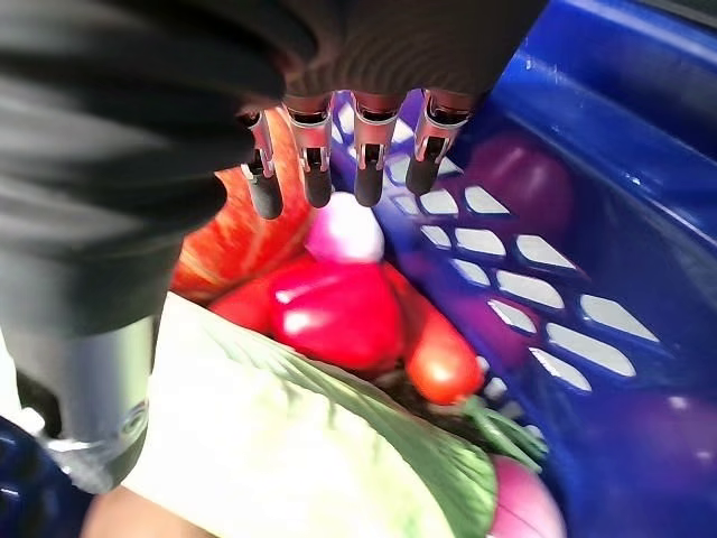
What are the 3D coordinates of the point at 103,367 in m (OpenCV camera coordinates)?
(-0.044, 0.015, 0.068)

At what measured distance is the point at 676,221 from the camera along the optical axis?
0.362 feet

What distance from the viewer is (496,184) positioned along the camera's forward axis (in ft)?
0.56

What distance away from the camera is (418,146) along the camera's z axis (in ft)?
0.46

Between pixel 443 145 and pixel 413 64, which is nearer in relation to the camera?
pixel 413 64

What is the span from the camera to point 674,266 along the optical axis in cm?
11.5

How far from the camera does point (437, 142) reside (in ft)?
0.44

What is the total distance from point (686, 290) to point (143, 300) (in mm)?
154

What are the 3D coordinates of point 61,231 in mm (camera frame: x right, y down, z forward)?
(-41, -8, 54)

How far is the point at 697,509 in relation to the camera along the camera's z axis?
108mm

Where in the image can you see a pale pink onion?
(345, 230)

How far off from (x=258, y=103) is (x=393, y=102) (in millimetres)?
65

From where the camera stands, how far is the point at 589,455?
0.17 m

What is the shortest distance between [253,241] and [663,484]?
257 millimetres

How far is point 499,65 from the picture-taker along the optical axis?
8.1 cm

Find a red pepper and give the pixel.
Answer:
(336, 315)

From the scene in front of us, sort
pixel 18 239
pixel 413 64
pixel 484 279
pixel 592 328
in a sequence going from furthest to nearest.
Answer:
1. pixel 484 279
2. pixel 592 328
3. pixel 413 64
4. pixel 18 239

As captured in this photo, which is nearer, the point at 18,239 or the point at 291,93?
the point at 18,239

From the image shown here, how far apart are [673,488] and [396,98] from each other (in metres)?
0.16
